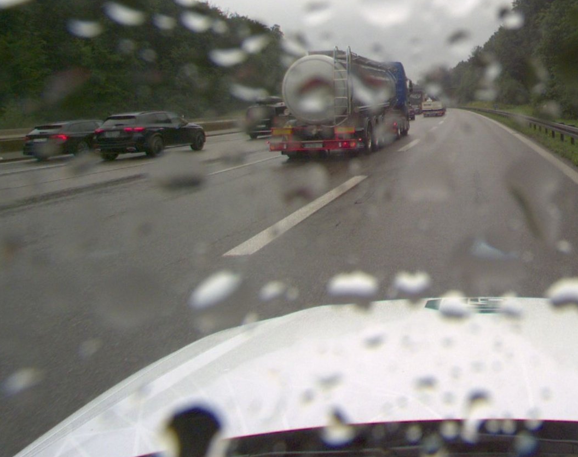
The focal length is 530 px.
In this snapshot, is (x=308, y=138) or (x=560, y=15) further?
(x=560, y=15)

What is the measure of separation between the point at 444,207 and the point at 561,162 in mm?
5757

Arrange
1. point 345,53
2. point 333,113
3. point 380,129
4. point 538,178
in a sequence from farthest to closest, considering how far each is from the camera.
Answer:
point 380,129, point 345,53, point 333,113, point 538,178

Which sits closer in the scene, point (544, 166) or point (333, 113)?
point (544, 166)

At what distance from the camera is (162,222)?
8317mm

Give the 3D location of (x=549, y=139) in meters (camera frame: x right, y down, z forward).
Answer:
(8.94, -2.74, 17.19)

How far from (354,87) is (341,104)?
2.66 feet

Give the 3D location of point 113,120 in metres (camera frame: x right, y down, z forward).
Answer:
(-5.54, -3.58, 19.81)

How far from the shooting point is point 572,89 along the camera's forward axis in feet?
118

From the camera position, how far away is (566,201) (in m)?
7.14

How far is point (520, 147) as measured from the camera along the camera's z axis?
15840 mm

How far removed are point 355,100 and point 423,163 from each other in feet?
11.7

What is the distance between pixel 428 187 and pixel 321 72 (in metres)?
6.62

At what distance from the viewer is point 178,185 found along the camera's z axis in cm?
1221

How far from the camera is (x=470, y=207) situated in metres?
7.37

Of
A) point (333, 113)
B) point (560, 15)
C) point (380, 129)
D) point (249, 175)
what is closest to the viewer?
point (249, 175)

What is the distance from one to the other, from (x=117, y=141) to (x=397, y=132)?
33.1ft

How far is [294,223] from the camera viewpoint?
736cm

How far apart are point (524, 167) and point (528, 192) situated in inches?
122

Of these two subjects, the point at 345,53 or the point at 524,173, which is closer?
the point at 524,173

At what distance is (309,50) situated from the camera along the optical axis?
15588 mm

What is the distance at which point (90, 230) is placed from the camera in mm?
8154

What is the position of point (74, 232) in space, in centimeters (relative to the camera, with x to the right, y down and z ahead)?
(-258, -4, 817)
